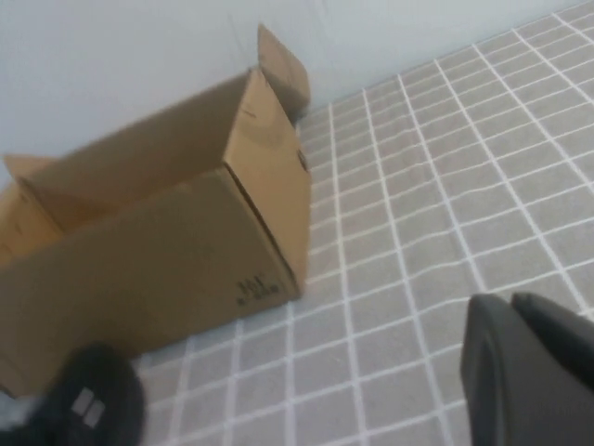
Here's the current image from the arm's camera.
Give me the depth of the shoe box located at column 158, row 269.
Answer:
Roughly 0.442 m from the viewpoint.
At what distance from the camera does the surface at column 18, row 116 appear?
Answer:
Around 0.822 m.
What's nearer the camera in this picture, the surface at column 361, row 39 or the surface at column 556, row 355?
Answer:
That would be the surface at column 556, row 355.
